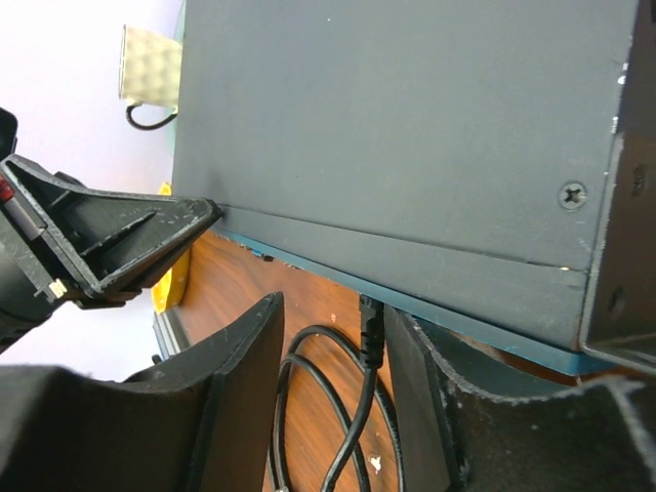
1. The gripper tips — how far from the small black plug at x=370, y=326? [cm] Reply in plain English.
Distance from the fingertips to the small black plug at x=370, y=326: 1.7 cm.
